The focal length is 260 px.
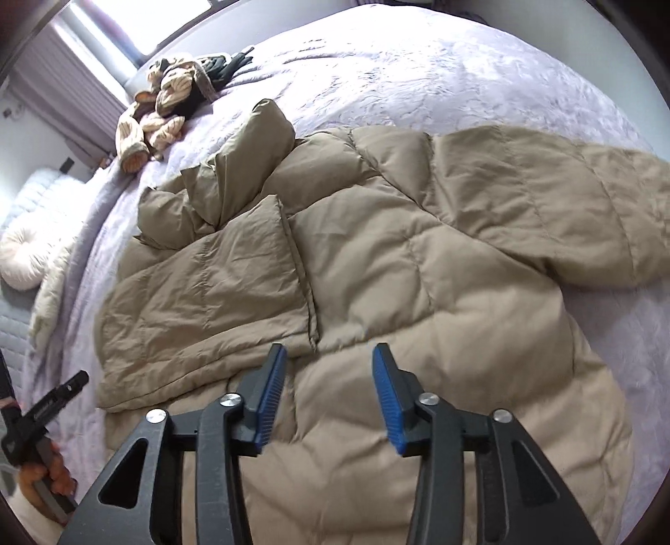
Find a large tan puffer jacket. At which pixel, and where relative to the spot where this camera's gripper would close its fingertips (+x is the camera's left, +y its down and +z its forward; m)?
[419,268], offset (-0.058, -0.048, 0.028)

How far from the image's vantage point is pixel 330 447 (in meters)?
0.13

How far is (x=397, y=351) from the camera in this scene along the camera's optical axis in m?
0.14

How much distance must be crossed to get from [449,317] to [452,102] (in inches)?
11.18

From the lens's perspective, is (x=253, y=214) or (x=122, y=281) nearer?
(x=253, y=214)

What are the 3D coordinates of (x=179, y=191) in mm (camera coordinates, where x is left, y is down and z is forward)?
(193, -125, 285)

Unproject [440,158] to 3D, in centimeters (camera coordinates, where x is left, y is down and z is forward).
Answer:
(-9.1, -10.2, 17.4)

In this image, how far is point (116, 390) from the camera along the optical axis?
0.22 meters

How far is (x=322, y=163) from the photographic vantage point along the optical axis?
21.5 centimetres

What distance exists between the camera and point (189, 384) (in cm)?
19.0

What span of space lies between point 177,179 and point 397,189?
0.29m

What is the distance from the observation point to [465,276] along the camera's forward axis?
141mm

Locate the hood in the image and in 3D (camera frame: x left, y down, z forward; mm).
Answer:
(235,168), at (92, -120, 232)

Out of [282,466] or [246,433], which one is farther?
[282,466]

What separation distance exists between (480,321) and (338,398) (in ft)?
0.31

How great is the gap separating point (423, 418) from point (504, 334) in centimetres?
8.6

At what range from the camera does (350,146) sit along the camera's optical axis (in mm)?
218

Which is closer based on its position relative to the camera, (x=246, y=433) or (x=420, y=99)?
(x=246, y=433)

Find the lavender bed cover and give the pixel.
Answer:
[419, 67]

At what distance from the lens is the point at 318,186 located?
0.21 m
